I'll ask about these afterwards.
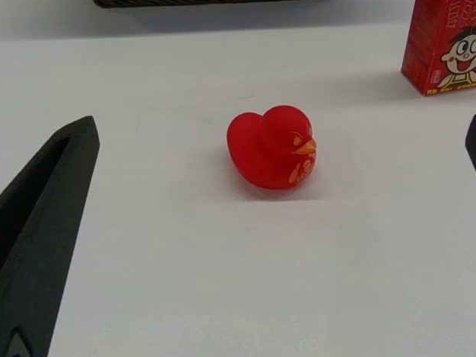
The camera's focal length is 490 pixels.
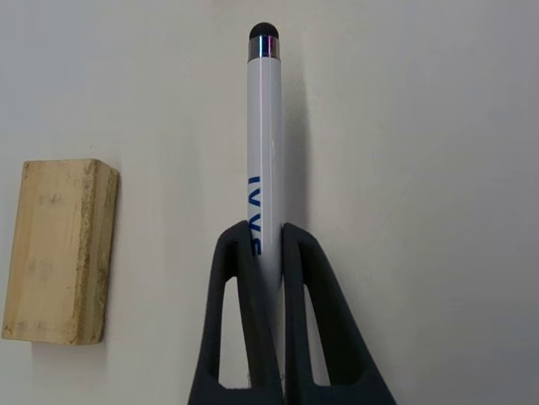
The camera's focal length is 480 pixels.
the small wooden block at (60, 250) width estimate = 31 mm.
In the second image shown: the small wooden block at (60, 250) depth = 148 mm.
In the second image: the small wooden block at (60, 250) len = 58 mm.
